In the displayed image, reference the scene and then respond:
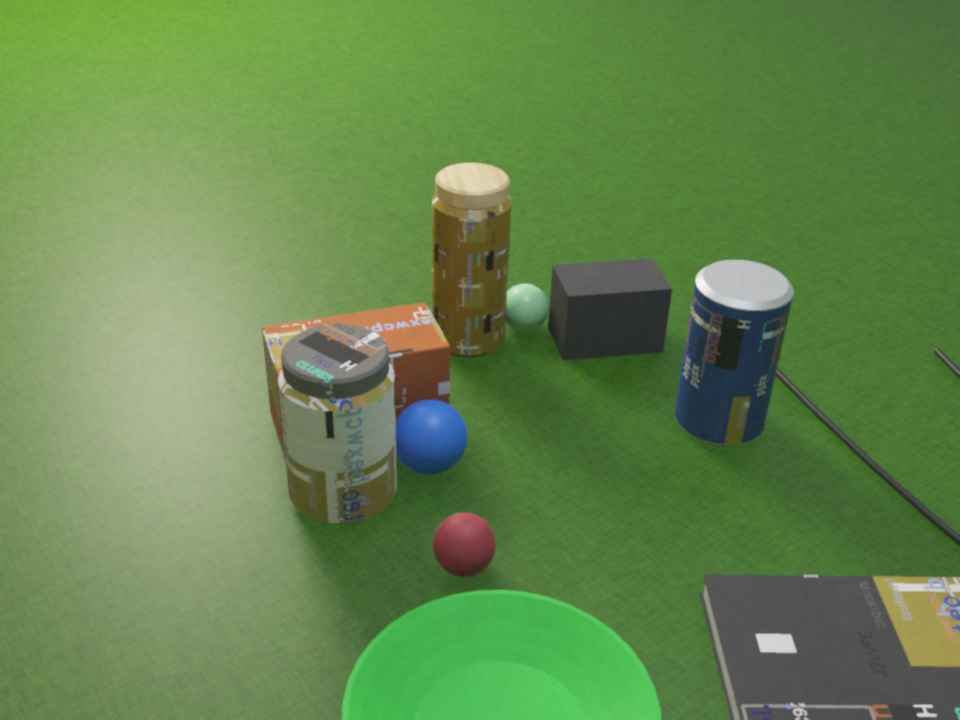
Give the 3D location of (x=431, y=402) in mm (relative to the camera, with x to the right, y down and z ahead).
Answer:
(-33, 29, 729)

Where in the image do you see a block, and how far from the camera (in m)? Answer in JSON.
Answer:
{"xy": [608, 308], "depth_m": 0.847}

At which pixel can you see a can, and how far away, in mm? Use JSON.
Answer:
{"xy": [732, 351], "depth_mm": 730}

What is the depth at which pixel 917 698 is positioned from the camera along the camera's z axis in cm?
57.5

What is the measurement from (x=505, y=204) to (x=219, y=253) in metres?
0.325

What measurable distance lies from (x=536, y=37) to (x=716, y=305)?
0.964 meters

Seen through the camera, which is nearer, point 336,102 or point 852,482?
point 852,482

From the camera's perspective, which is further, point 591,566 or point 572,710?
point 591,566

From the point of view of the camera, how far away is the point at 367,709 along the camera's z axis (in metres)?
0.559

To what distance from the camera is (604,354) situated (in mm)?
871

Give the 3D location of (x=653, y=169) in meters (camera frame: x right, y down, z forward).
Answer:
(0.192, -0.211, 1.190)

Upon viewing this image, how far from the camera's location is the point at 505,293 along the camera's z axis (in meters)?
0.850

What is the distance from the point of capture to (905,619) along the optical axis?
62.2 centimetres

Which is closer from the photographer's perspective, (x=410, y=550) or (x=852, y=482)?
(x=410, y=550)

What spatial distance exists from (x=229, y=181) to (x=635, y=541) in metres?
0.646

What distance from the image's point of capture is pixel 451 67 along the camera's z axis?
1.455m

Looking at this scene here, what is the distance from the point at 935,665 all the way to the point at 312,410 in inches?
15.02

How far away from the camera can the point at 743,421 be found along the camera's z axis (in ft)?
2.504

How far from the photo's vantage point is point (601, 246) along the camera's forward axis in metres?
1.034
